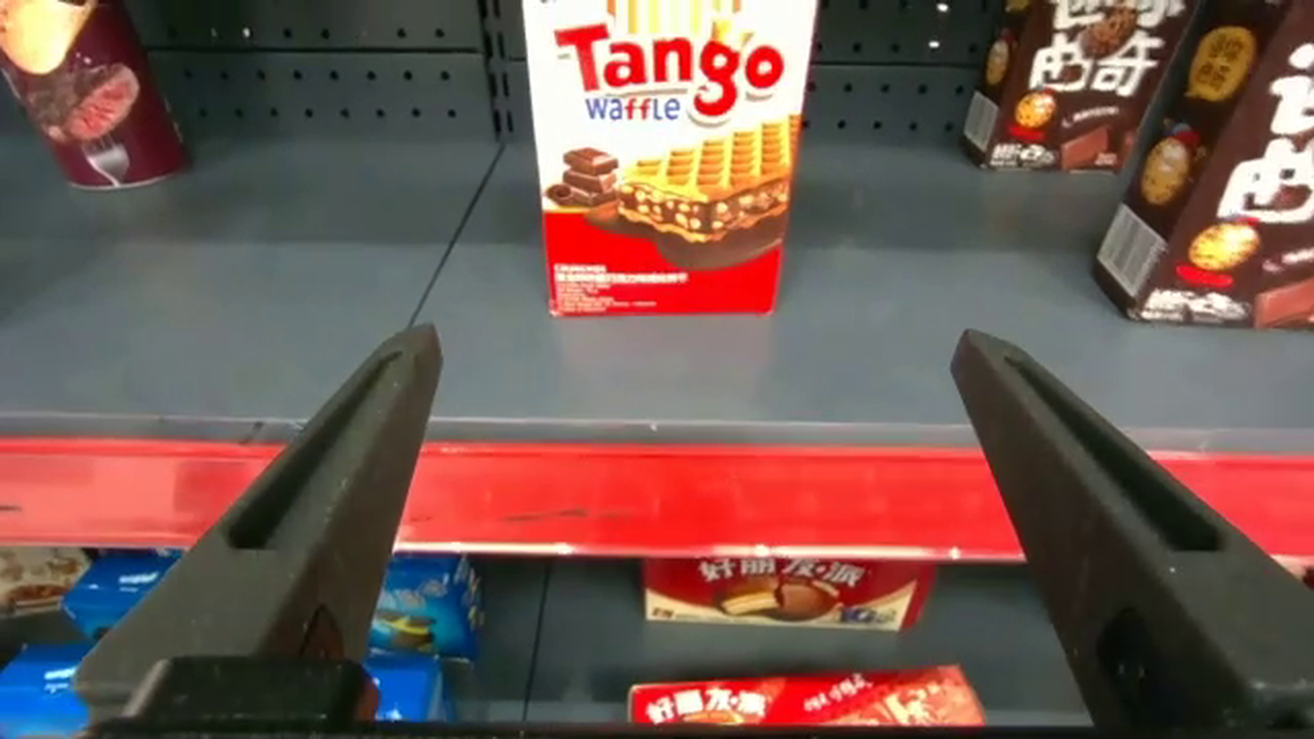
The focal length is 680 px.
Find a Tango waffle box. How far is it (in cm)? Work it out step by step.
Location: (668, 79)
Edge pixels: (538, 158), (797, 158)
Span in the image = 797 − 538 = 259 px
Physical span ≈ 9.7 cm
Distance = focal length × physical span / span in the image = 680 × 9.7 / 259 = 25.5 cm
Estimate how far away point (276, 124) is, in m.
0.467
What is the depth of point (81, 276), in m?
0.328
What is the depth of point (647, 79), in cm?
23.2
